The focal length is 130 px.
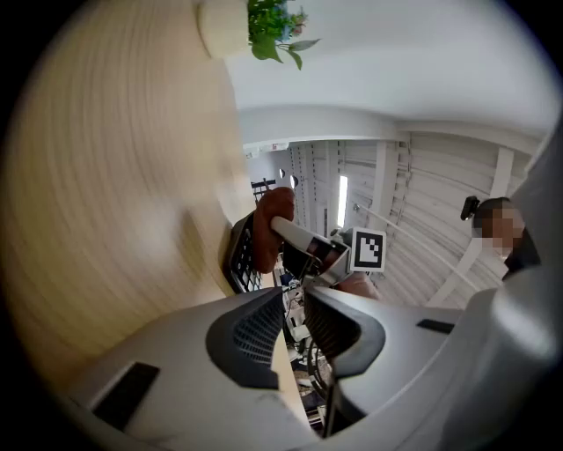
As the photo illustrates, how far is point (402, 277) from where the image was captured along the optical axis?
79.10 inches

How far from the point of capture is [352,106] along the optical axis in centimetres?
89.2

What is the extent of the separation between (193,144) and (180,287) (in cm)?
14.2

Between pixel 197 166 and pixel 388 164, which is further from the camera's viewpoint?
pixel 388 164

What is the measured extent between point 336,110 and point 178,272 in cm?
153.8

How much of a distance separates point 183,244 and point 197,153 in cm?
10.7

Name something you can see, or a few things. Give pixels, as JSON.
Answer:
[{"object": "calculator", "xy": [240, 255]}]

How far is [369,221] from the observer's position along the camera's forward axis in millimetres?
2634

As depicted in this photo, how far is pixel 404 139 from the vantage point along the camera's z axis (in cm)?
133.2

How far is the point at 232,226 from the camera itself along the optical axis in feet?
0.771

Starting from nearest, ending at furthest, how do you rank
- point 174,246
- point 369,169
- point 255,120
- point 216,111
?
1. point 174,246
2. point 216,111
3. point 255,120
4. point 369,169

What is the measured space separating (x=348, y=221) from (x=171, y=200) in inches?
143.28

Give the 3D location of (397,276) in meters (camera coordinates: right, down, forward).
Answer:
(2.133, 1.110, 2.142)

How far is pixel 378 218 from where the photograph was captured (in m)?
2.175

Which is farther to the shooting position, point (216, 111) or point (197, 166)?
point (216, 111)

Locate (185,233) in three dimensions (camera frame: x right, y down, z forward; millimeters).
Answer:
(-85, 10, 89)

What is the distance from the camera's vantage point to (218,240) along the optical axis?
0.520 ft

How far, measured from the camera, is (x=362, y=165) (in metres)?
2.446
